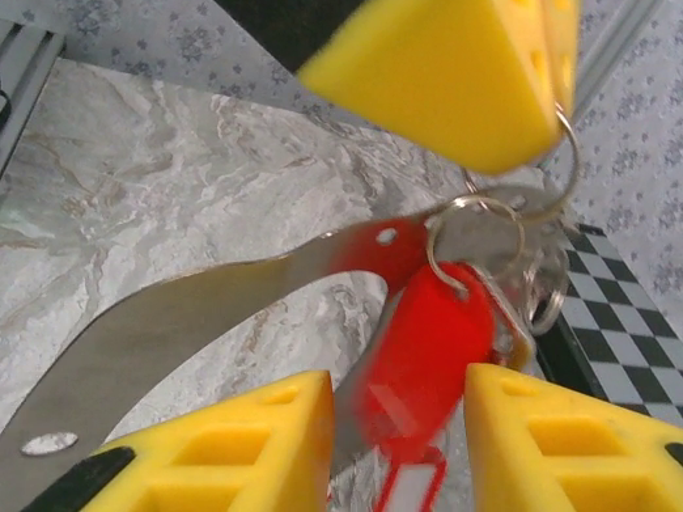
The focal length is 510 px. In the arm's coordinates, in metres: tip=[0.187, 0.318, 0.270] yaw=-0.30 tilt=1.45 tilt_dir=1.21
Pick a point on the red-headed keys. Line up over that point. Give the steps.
Red-headed keys: pixel (419, 362)
Spot straight below the gripper: below the image
Offset right in the image ≈ 0.005 m
Offset up in the image ≈ 0.009 m
Image right, in the arm's axes = (cos(yaw), sin(yaw)) = (cos(-0.30), sin(-0.30)) = (0.955, -0.296)
Image up, in the arm's axes = (-sin(yaw), cos(yaw)) = (0.296, 0.955)
Move = offset right × image right + offset up × image up = 0.005 × (0.955, -0.296) + 0.009 × (0.296, 0.955) = (0.007, 0.007) m
New position = tip + move = (0.187, 0.318) + (0.007, 0.007) = (0.194, 0.325) m
Length of the move = √(0.007² + 0.007²) = 0.010 m
Lined up before the move (within 0.02 m)? 0.010 < 0.02, so yes
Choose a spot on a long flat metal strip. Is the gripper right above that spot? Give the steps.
Long flat metal strip: pixel (172, 317)
Spot straight below the gripper: below the image
Offset right in the image ≈ -0.043 m
Offset up in the image ≈ 0.011 m
Image right, in the arm's axes = (cos(yaw), sin(yaw)) = (cos(-0.30), sin(-0.30)) = (0.955, -0.296)
Image up, in the arm's axes = (-sin(yaw), cos(yaw)) = (0.296, 0.955)
Move = offset right × image right + offset up × image up = -0.043 × (0.955, -0.296) + 0.011 × (0.296, 0.955) = (-0.038, 0.023) m
New position = tip + move = (0.187, 0.318) + (-0.038, 0.023) = (0.149, 0.341) m
Length of the move = √((-0.038)² + 0.023²) = 0.044 m
Lined up (within 0.02 m)? 0.044 ≥ 0.02, so no
